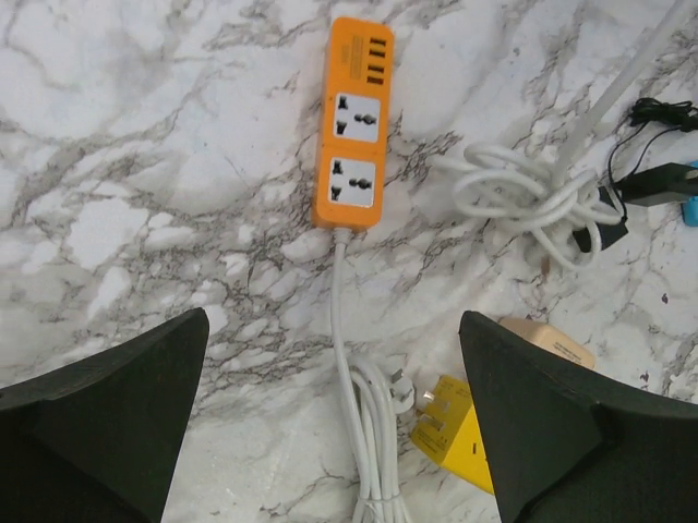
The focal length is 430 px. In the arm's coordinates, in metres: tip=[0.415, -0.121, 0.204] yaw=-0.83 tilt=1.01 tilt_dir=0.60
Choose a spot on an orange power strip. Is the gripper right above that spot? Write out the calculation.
Orange power strip: pixel (352, 146)
Spot straight below the gripper: (291, 319)
Gap right in the image ≈ 0.040 m
Gap up in the image ≈ 0.127 m
Image right, in the arm's axes = (cos(yaw), sin(yaw)) = (cos(-0.83), sin(-0.83)) = (0.675, -0.738)
Image up, in the arm's axes = (-sin(yaw), cos(yaw)) = (0.738, 0.675)
Move = gap right * image right + gap up * image up = 0.040 * (0.675, -0.738) + 0.127 * (0.738, 0.675) = (0.121, 0.056) m
Target = tip + move = (0.415, -0.121) + (0.121, 0.056) = (0.536, -0.065) m
Length of the move = sqrt(0.121^2 + 0.056^2) = 0.133 m
Lined up (within 0.02 m)? 0.133 >= 0.02, so no
